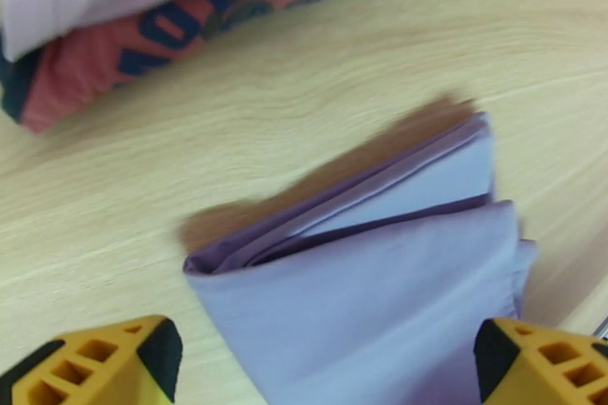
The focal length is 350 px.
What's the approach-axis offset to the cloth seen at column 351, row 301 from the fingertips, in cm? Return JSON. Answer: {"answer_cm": 6.9}
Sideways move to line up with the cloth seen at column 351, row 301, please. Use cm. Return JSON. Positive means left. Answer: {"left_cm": -1.3}
